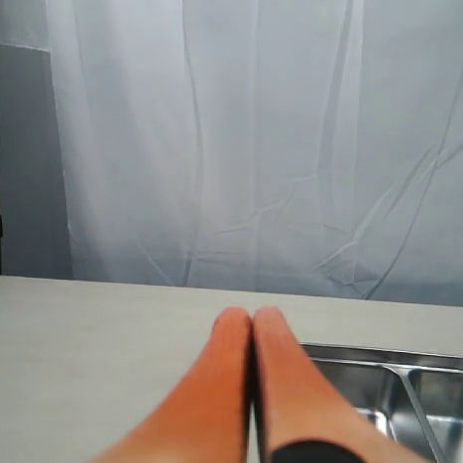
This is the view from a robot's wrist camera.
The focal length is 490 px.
Query: How close are the fingertips to the box near <445, 368>, distance-wise?
Result: 394mm
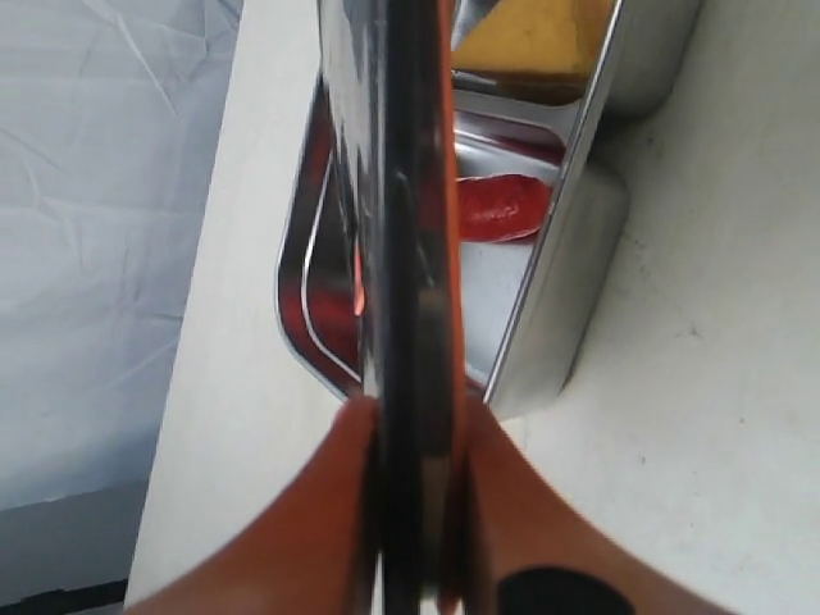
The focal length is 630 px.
Query: How close are the fingertips to the sausage, distance-wise?
Result: 153mm
